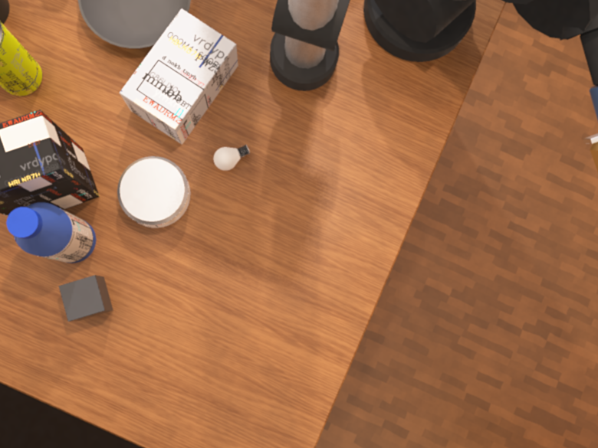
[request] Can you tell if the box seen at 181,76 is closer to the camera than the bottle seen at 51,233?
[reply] no
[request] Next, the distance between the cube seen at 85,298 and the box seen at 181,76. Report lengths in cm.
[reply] Estimated: 28.4 cm.
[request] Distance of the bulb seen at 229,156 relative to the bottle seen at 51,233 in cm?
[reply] Around 23.3 cm.
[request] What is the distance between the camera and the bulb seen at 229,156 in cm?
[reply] The camera is 77.0 cm from the bulb seen at 229,156.
